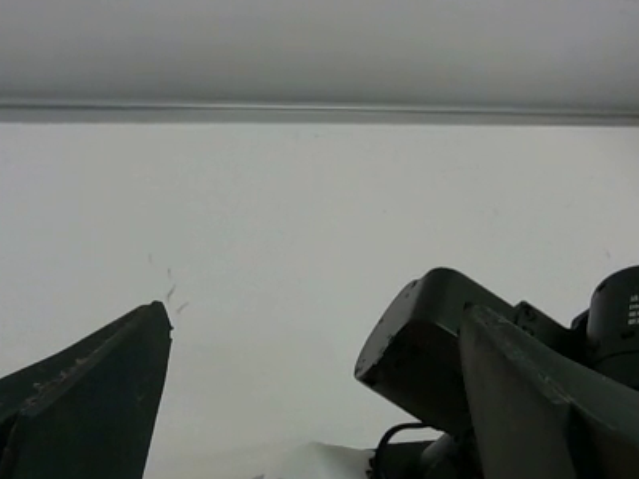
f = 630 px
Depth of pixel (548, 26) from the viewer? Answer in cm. ~81.1 cm
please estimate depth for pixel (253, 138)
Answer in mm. ~680 mm
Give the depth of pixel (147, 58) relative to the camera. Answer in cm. ~69.5 cm
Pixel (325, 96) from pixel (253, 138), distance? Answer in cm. ~16.2 cm
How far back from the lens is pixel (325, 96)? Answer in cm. ~80.2 cm
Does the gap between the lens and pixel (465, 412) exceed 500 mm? nope
